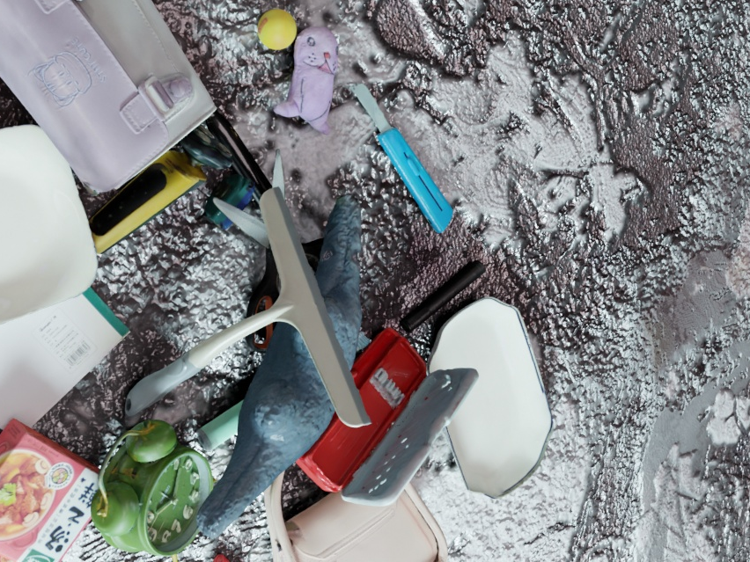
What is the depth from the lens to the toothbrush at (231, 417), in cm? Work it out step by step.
Edges: (199, 444), (364, 335)
Physical size across the view ≈ 21.7 cm
Apparent size = √((364 − 199)² + (444 − 335)²) = 198 px
Focal length ≈ 810 px
Depth = focal length × physical size / apparent size = 810 × 21.7 / 198 = 88.8 cm
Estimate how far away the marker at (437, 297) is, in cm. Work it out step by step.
Edges: (402, 329), (482, 263)
Physical size across the view ≈ 12.6 cm
Apparent size = √((482 − 402)² + (329 − 263)²) = 104 px
Depth = focal length × physical size / apparent size = 810 × 12.6 / 104 = 98.1 cm
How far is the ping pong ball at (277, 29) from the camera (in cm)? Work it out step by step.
Edges: (277, 8), (277, 50)
Physical size across the view ≈ 4.3 cm
Apparent size = 50 − 8 = 42 px
Depth = focal length × physical size / apparent size = 810 × 4.3 / 42 = 82.9 cm
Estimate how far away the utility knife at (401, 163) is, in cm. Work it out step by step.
Edges: (351, 84), (447, 227)
Physical size across the view ≈ 19.9 cm
Apparent size = √((447 − 351)² + (227 − 84)²) = 172 px
Depth = focal length × physical size / apparent size = 810 × 19.9 / 172 = 93.7 cm
